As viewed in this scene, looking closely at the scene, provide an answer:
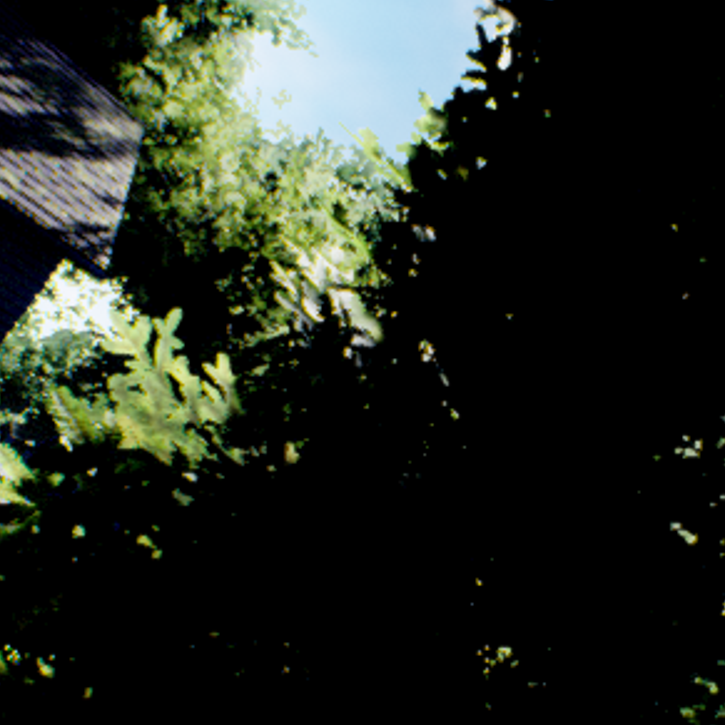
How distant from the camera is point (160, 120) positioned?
2929 cm

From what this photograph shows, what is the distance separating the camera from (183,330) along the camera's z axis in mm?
54799

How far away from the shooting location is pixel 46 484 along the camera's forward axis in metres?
5.48

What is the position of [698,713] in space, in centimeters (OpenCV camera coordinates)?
(267, 280, 569)

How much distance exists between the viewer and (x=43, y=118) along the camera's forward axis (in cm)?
1691

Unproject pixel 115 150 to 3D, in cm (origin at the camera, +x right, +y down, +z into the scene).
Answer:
(-470, -417, 1837)

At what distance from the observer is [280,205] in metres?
23.0

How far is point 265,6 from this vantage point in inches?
1027

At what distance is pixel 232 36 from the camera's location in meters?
25.3

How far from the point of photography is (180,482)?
18.7 feet

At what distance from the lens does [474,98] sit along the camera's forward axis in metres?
7.53
